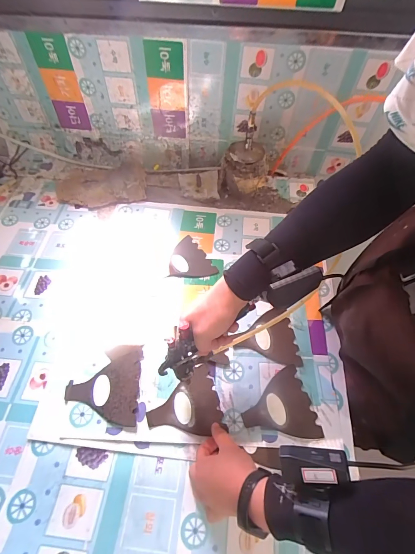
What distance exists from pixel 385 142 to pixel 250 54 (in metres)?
0.408

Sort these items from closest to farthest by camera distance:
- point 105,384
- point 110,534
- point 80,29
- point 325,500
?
1. point 325,500
2. point 110,534
3. point 105,384
4. point 80,29

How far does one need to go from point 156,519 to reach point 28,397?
0.952ft

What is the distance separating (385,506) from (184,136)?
0.786 meters

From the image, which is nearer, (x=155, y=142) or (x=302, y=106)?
(x=302, y=106)

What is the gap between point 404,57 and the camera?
271 mm

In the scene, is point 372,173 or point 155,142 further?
point 155,142

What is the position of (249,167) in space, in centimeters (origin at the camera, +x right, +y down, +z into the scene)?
(9.8, -25.6, 69.4)

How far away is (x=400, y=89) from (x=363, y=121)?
0.523m

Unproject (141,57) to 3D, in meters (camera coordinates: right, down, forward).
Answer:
(-0.136, -0.454, 0.614)

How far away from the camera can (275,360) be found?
55.4 centimetres

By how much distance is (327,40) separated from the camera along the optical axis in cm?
57.0

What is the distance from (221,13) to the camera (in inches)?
21.36

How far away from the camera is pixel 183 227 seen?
0.728 m

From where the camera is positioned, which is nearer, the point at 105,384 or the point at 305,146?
the point at 105,384

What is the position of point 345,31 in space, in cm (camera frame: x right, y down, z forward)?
(25.8, -45.9, 55.5)

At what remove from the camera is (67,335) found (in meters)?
0.575

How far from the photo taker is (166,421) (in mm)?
496

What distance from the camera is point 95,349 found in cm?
55.6

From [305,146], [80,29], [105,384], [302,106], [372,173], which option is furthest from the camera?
[305,146]

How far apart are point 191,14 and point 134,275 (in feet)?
1.674

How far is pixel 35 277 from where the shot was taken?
646 millimetres

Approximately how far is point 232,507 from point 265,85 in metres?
0.769
